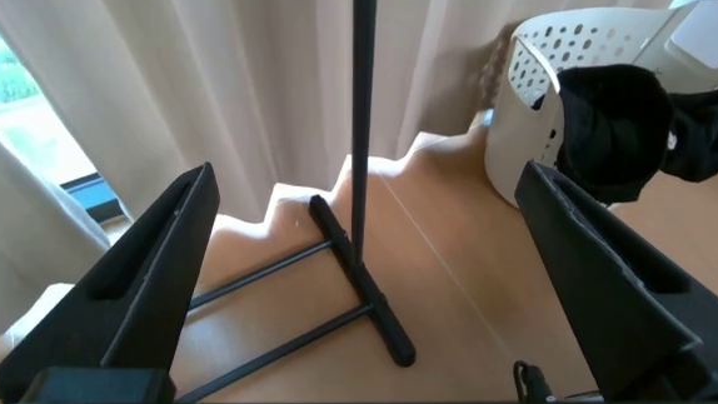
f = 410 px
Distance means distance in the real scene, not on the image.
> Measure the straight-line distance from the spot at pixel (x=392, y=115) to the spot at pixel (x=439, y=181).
It comes to 22.3 cm.
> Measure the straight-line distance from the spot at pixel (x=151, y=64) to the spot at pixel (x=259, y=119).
It comes to 23.4 cm.
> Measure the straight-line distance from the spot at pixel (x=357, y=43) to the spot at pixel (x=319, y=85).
It comes to 28.8 cm.
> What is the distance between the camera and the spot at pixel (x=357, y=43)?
The camera is 41.6 cm from the spot at pixel (x=357, y=43).
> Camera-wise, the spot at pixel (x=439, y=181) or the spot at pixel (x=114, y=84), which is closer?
That's the spot at pixel (x=114, y=84).
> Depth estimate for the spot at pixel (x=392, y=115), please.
About 89.6 cm.
